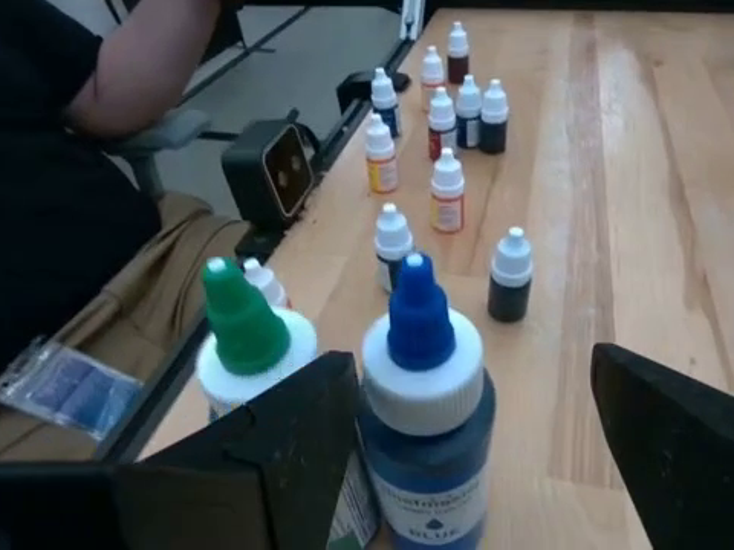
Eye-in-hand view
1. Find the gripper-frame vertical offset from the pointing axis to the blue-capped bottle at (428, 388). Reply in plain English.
Target offset 2mm down.
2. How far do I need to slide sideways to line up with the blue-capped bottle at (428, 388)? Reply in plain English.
For the blue-capped bottle at (428, 388): 11mm left.
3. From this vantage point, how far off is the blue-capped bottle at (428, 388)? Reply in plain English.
Roughly 103mm.
